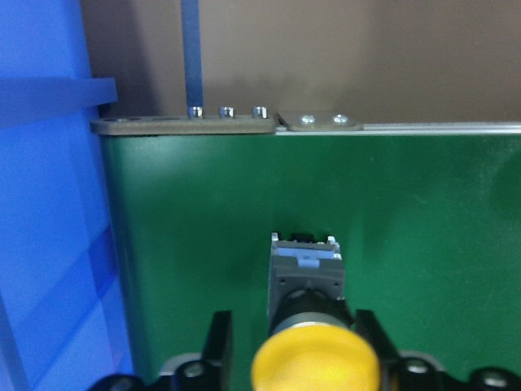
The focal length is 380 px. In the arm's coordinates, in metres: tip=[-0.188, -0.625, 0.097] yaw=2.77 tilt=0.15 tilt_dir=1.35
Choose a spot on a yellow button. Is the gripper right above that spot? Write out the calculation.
Yellow button: pixel (317, 358)
Going straight down, the gripper lands at: (286, 295)
Gap right in the image ≈ 0.005 m
Gap up in the image ≈ 0.016 m, ignoring height (the point only appears below the landing spot because of the viewpoint)
Image right, in the arm's axes = (cos(yaw), sin(yaw)) = (cos(2.77), sin(2.77)) = (-0.932, 0.363)
Image up, in the arm's axes = (-sin(yaw), cos(yaw)) = (-0.363, -0.932)
Move = gap right × image right + gap up × image up = 0.005 × (-0.932, 0.363) + 0.016 × (-0.363, -0.932) = (-0.010, -0.013) m
Target = tip + move = (-0.188, -0.625) + (-0.010, -0.013) = (-0.198, -0.638) m
Distance to move = √((-0.010)² + (-0.013)²) = 0.016 m
Lined up (within 0.02 m)? 0.016 < 0.02, so yes
